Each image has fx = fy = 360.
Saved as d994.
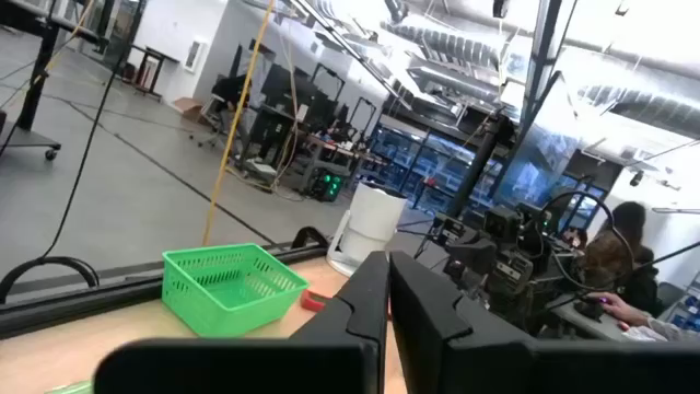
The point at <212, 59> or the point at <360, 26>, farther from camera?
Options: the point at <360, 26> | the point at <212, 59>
the point at <212, 59>
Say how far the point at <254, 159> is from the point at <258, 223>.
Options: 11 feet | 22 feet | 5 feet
5 feet
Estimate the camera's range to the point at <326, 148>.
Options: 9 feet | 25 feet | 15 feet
15 feet
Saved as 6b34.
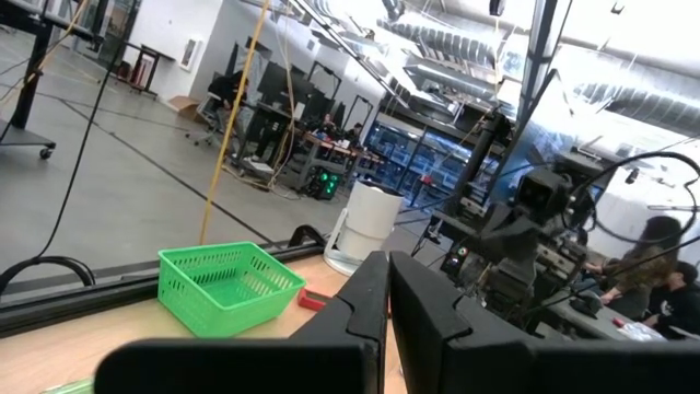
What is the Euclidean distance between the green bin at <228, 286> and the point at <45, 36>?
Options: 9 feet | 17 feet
9 feet
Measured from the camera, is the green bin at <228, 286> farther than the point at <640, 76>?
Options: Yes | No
No
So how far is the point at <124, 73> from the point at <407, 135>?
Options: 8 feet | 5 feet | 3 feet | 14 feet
14 feet
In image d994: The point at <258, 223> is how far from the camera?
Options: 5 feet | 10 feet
10 feet
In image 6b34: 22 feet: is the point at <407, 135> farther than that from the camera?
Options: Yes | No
No
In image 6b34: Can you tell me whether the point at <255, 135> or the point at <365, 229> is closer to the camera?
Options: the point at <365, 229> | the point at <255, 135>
the point at <365, 229>
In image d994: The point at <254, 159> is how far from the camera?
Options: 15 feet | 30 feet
15 feet
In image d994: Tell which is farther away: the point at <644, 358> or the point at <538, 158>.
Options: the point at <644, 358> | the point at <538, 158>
the point at <538, 158>
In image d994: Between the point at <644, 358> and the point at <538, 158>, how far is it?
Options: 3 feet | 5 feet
5 feet
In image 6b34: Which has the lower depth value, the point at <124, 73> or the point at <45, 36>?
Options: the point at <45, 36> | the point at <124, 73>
the point at <45, 36>
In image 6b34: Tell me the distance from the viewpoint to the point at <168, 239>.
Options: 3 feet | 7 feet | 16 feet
7 feet
